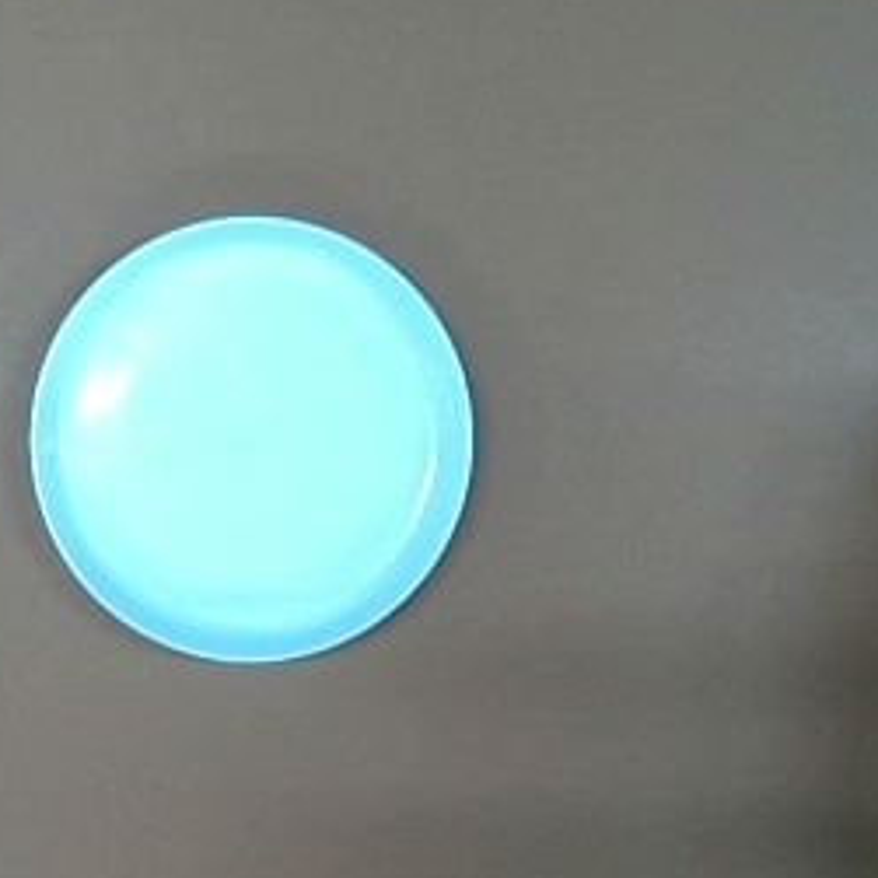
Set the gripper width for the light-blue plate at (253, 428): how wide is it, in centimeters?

18.4 cm

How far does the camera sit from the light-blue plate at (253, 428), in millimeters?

581 mm

